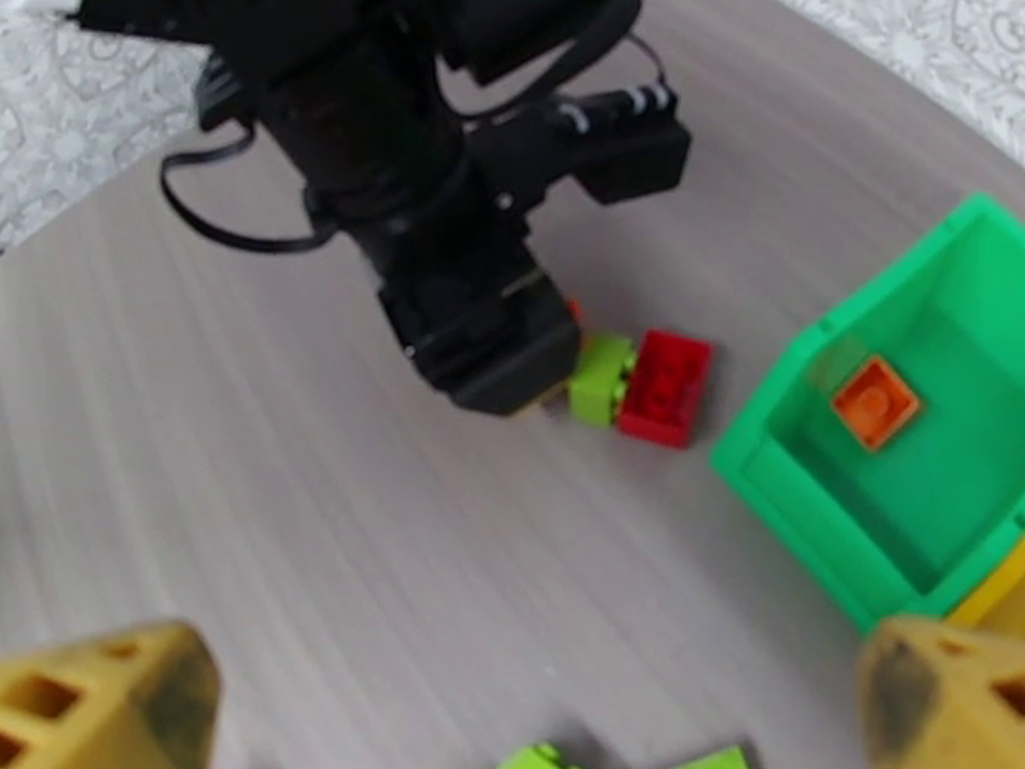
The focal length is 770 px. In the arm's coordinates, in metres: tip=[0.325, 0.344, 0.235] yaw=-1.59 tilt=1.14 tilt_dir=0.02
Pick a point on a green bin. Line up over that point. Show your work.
Green bin: at (1018, 360)
Going straight down, the gripper lands at: (607, 759)
Error right in the picture ≈ 0.223 m
Error up in the picture ≈ 0.162 m
Picture right, in the arm's axes = (cos(yaw), sin(yaw)) = (cos(-1.59), sin(-1.59)) = (-0.019, -1.000)
Picture up, in the arm's axes = (-sin(yaw), cos(yaw)) = (1.000, -0.019)
Move = error right × picture right + error up × picture up = 0.223 × (-0.019, -1.000) + 0.162 × (1.000, -0.019) = (0.158, -0.226) m
Goal = tip + move = (0.325, 0.344) + (0.158, -0.226) = (0.483, 0.118) m
Distance to move = √(0.158² + (-0.226)²) = 0.276 m
Lined up to begin with (within 0.02 m)? 0.276 ≥ 0.02, so no
